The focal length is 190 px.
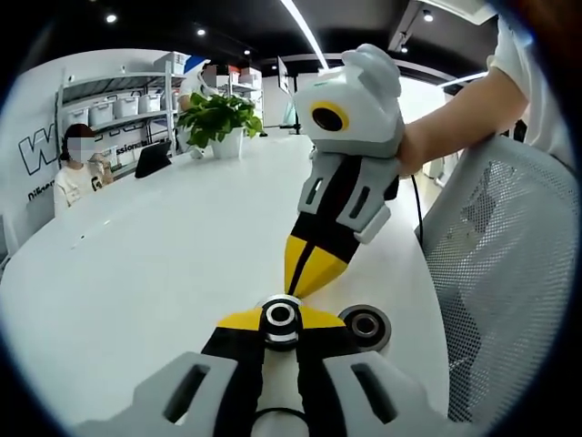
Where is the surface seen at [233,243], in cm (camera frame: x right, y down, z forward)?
(-6.8, 2.7, 23.1)

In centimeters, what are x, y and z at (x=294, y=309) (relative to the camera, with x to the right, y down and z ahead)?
(0.4, 6.0, 12.4)

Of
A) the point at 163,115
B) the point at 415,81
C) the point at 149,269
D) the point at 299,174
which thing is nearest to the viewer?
the point at 149,269

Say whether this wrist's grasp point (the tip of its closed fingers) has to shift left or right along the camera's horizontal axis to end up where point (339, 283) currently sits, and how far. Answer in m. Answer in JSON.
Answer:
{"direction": "right", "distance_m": 0.045}

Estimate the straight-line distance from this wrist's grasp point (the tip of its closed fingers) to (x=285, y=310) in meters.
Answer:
0.010

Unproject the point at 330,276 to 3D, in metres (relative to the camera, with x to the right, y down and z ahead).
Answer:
(0.031, 0.040, 0.135)

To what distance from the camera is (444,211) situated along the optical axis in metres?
0.203

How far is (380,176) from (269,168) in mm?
451

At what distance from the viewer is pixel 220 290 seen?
0.165m

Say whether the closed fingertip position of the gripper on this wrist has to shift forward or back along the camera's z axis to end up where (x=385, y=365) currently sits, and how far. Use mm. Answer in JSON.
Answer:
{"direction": "back", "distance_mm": 68}

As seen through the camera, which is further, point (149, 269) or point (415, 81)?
point (415, 81)

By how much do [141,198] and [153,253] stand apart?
0.302 meters

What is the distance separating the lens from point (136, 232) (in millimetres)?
257

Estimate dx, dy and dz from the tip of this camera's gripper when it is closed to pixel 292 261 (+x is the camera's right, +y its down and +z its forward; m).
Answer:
(0.000, -0.027, 0.033)

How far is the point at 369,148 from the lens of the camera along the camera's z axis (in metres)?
0.127

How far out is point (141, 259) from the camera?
0.197 metres

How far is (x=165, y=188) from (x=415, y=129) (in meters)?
0.574

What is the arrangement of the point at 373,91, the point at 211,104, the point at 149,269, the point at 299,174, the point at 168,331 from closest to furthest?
the point at 373,91
the point at 168,331
the point at 149,269
the point at 299,174
the point at 211,104

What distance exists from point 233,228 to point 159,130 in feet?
9.853

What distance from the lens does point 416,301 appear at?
0.452ft

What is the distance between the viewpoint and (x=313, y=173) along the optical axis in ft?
0.561

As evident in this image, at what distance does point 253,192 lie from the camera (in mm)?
381

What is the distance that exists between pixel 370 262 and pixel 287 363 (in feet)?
0.444

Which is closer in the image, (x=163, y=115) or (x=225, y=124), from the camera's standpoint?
(x=225, y=124)

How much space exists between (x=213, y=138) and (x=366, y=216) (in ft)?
2.407

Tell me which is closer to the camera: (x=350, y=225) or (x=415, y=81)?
(x=350, y=225)

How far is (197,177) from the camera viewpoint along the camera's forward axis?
0.526 meters
